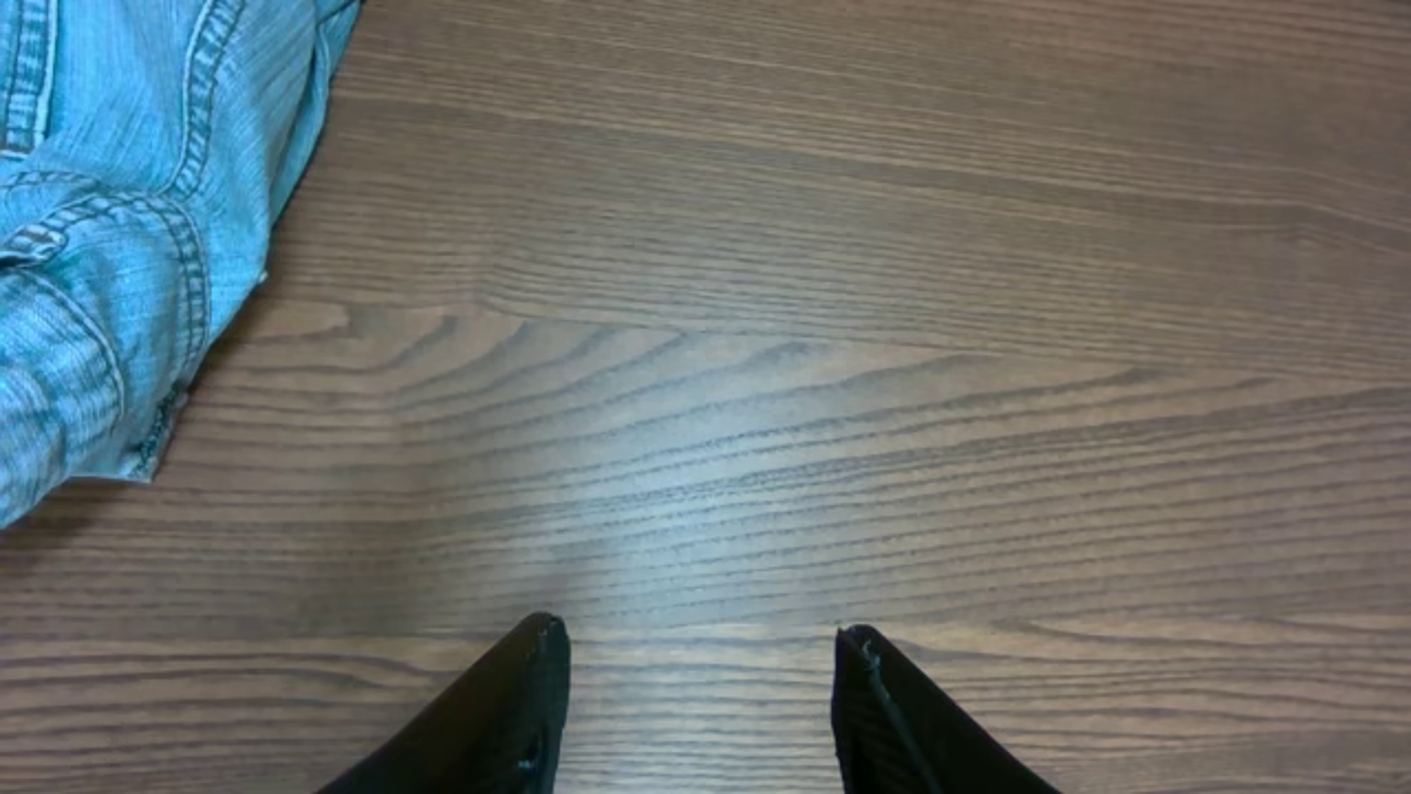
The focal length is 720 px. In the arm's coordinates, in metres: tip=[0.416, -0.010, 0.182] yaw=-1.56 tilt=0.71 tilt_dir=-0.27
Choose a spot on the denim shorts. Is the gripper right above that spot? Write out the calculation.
Denim shorts: pixel (164, 91)
Where the gripper would land: (591, 588)
Gap right in the picture ≈ -0.149 m
Gap up in the picture ≈ 0.157 m
Picture right, in the arm's axes = (cos(yaw), sin(yaw)) = (cos(-1.56), sin(-1.56)) = (0.011, -1.000)
Picture up, in the arm's axes = (-sin(yaw), cos(yaw)) = (1.000, 0.011)
Move = gap right * picture right + gap up * picture up = -0.149 * (0.011, -1.000) + 0.157 * (1.000, 0.011) = (0.155, 0.151) m
Target = tip + move = (0.416, -0.010) + (0.155, 0.151) = (0.571, 0.141) m
Length of the move = sqrt(0.155^2 + 0.151^2) = 0.216 m
Lined up (within 0.02 m)? 0.216 >= 0.02, so no
